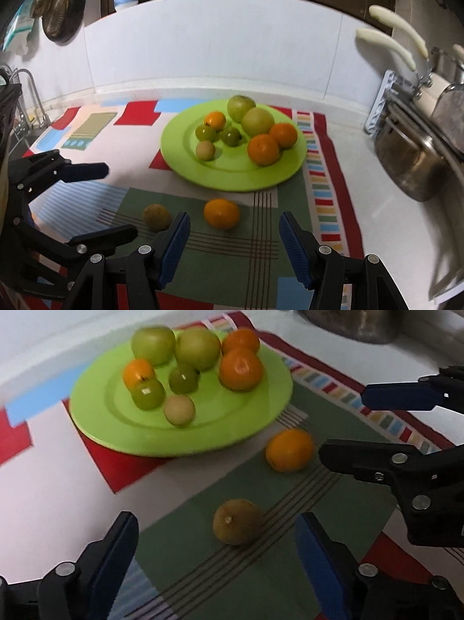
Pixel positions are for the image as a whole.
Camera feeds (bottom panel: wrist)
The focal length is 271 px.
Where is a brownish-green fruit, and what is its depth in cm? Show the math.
Pixel: (237, 522)
Opposite edges: (212, 522), (263, 522)
Apparent span = 263 − 212 = 51 px
Actual span ≈ 2.9 cm
Distance = focal length × actual span ÷ apparent span = 271 × 2.9 ÷ 51 = 15.4 cm
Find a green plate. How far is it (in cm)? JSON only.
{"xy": [232, 428], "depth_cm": 20.8}
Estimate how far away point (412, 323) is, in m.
0.43
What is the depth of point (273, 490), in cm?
18.5
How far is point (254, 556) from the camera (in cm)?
15.1
